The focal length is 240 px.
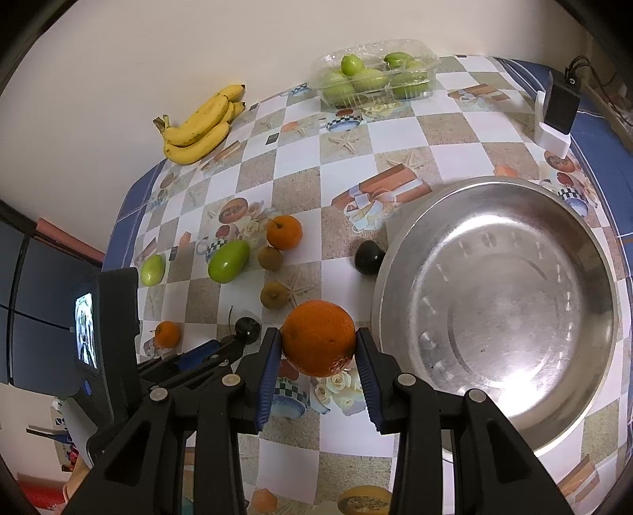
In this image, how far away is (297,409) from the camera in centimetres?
19.9

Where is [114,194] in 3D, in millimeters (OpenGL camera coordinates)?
(-744, 289, -634)

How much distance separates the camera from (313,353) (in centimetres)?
10.5

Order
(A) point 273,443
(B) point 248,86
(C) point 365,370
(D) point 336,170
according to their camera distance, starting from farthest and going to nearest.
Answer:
1. (B) point 248,86
2. (D) point 336,170
3. (A) point 273,443
4. (C) point 365,370

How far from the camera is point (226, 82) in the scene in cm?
36.0

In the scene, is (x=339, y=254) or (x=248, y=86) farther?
(x=248, y=86)

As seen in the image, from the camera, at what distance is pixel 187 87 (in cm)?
35.5

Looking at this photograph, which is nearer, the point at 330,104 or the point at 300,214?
the point at 300,214

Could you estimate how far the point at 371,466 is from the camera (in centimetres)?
15.5

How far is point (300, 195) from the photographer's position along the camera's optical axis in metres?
0.274

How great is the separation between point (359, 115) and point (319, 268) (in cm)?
22.5

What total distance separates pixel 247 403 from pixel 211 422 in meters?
0.016

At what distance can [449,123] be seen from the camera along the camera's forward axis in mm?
225

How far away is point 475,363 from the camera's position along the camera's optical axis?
0.506 ft

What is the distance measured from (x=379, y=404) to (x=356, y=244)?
175 millimetres

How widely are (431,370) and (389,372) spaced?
0.371 ft

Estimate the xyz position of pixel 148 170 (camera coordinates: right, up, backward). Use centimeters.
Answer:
(-51.1, 31.4, -56.8)

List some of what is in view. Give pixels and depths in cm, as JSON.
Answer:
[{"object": "steel bowl", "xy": [494, 317], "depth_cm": 15.8}]
